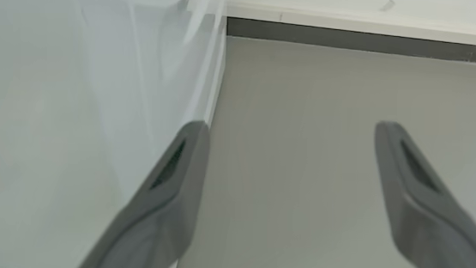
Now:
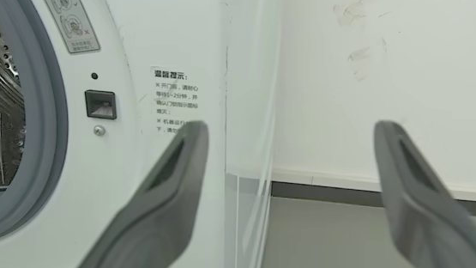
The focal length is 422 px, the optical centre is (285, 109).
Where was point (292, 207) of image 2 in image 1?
[255, 49]
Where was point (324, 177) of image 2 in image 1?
[291, 12]
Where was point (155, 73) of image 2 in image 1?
out of view
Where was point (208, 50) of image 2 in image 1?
out of view
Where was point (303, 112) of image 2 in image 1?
out of view
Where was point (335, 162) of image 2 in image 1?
out of view
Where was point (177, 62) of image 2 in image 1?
out of view
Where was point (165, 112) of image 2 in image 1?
out of view
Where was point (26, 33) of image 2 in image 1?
out of view
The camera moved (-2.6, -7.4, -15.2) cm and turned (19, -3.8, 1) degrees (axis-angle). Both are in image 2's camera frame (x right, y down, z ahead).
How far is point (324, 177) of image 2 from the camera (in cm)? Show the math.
Match in image 1: (291, 12)
Lens distortion: small
Corrected for the turn = (291, 12) rotated by (-19, 3.8, -1) degrees = (318, 153)
Disparity in y = 153 - 177 = -24 px
Pixels from centre = 153 - 109 = 44 px
Depth = (focal length * move down - pixels from centre * move ahead) / disparity = (422 * (-7.4) - 44 * (-15.2)) / (-24) = (-3122.8 - (-668.8)) / (-24) = -2454 / (-24) = 102.2 cm
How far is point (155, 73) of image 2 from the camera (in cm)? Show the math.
Match in image 1: out of view, so can't triangulate
Depth ~ 29.0 cm
